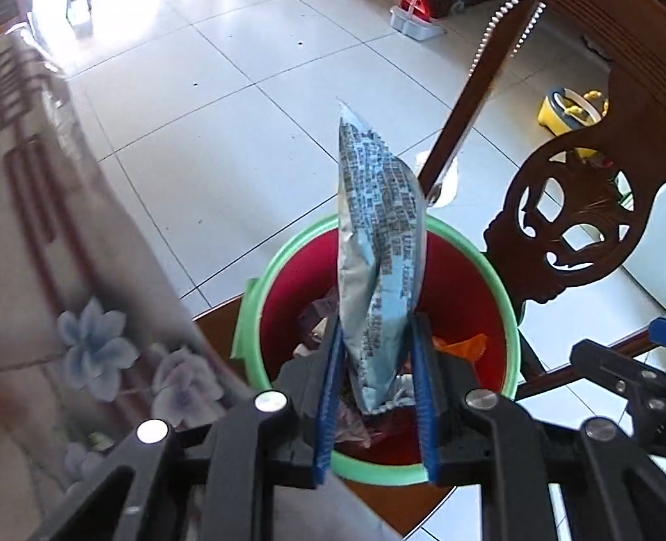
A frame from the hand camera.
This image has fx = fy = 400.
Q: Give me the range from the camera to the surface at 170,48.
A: Approx. 144.5 cm.
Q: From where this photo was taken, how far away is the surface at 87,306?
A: Approx. 22.2 cm.
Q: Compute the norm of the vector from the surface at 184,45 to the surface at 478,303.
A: Approx. 170.1 cm.
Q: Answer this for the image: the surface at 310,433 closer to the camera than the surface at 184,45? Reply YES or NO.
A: YES.
